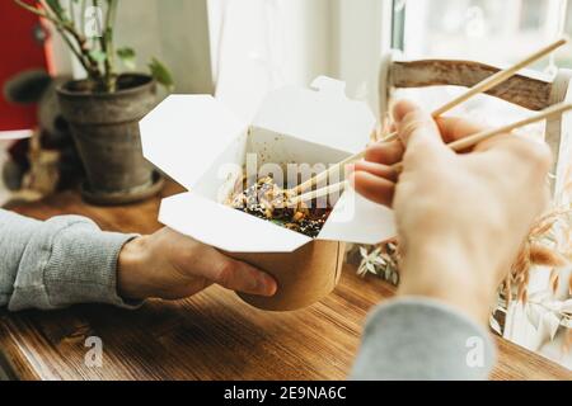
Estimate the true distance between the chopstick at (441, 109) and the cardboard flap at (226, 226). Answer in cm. 17.1 cm
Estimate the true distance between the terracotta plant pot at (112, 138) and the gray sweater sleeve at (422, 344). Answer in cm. 55.5 cm
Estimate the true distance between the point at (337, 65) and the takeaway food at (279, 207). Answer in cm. 36.6 cm
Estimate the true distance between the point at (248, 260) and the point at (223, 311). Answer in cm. 10.7 cm
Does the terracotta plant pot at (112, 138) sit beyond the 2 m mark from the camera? Nope
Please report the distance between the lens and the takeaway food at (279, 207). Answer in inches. 27.5 in
